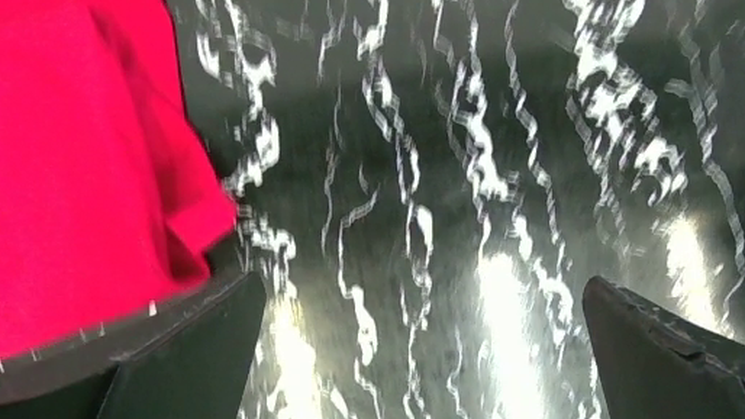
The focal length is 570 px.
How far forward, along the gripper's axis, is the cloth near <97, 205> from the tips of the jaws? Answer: 151 mm
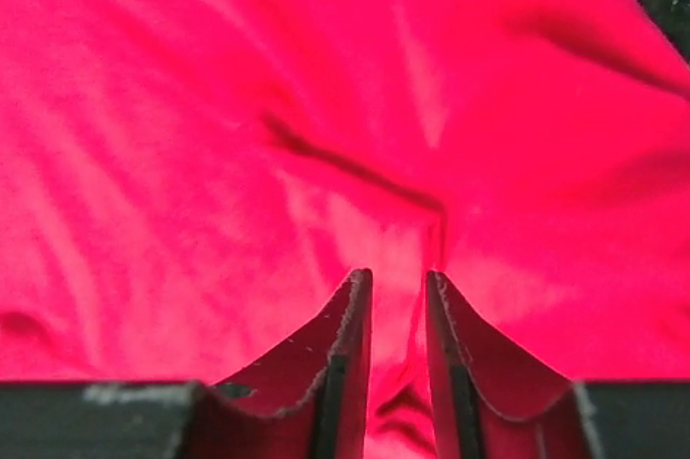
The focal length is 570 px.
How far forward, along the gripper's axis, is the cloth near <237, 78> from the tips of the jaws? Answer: 80 mm
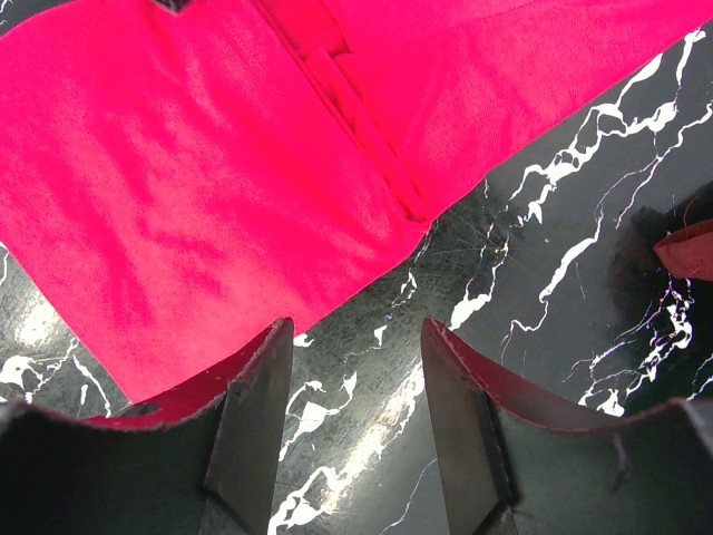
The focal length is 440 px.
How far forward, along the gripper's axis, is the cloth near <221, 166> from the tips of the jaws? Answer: 89 mm
